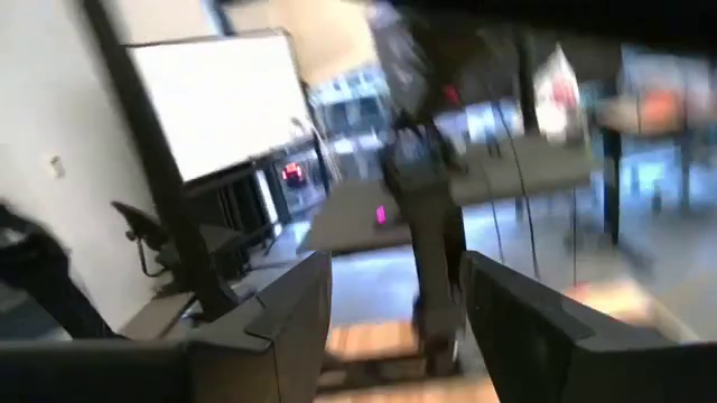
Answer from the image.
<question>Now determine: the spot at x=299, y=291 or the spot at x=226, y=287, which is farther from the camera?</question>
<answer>The spot at x=226, y=287.</answer>
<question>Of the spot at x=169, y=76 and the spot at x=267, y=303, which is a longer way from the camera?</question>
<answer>The spot at x=169, y=76.</answer>
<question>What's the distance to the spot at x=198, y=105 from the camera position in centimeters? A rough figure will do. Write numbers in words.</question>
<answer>Two hundred forty-seven centimetres.</answer>
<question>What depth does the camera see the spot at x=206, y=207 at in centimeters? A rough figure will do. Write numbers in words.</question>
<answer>Two hundred sixty-five centimetres.</answer>
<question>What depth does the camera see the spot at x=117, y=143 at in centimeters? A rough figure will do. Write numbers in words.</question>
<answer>Two hundred sixty-five centimetres.</answer>
